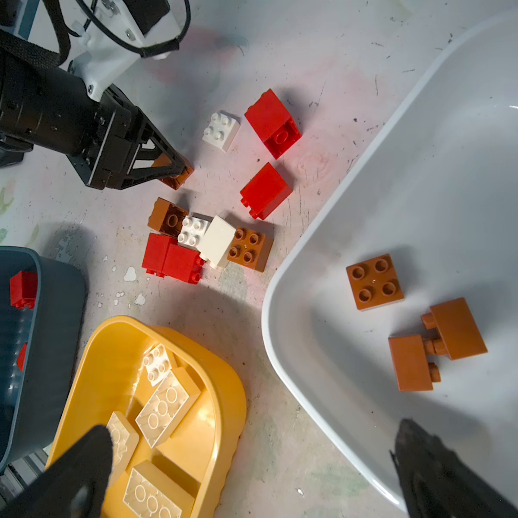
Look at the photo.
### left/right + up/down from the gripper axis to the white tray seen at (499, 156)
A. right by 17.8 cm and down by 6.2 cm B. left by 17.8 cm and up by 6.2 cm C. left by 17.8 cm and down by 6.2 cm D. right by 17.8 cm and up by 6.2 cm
D.

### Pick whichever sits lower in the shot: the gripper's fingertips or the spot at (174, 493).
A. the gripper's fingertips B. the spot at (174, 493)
B.

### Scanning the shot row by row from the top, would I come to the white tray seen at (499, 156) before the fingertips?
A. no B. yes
B.

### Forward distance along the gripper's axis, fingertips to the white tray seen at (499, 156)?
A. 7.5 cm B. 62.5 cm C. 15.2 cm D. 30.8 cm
C.

